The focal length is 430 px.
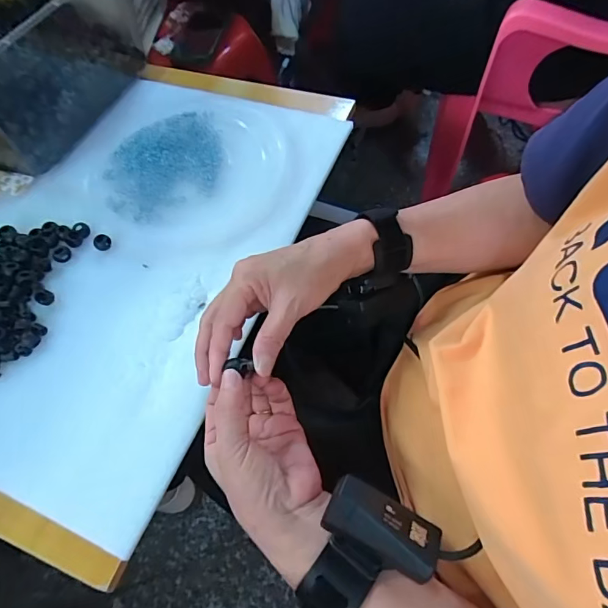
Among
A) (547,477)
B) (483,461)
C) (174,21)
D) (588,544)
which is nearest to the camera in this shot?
(588,544)

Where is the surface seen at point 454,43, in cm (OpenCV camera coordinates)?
(28.5, -49.4, 81.4)

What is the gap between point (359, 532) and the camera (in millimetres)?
265

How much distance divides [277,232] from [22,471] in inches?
13.18

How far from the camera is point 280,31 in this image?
3.122 ft

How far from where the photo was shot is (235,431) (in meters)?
0.30

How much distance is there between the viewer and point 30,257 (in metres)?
0.47

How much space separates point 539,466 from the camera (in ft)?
0.73

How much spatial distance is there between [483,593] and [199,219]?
17.45 inches

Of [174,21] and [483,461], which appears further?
[174,21]

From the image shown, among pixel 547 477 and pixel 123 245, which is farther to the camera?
pixel 123 245

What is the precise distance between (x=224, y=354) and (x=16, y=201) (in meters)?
0.39

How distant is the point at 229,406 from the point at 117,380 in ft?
0.53

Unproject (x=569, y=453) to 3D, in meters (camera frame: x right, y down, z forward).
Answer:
(0.130, 0.073, 0.210)

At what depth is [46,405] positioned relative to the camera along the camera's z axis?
0.40 meters

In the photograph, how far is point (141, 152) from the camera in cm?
55.9

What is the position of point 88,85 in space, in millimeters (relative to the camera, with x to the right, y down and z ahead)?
(-288, -293, 576)

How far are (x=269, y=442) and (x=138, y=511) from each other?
0.399 feet

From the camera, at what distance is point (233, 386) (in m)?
0.32

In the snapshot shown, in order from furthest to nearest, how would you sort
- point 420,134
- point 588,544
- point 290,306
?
1. point 420,134
2. point 290,306
3. point 588,544

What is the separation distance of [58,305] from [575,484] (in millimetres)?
473

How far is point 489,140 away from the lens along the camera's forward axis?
1.25 meters
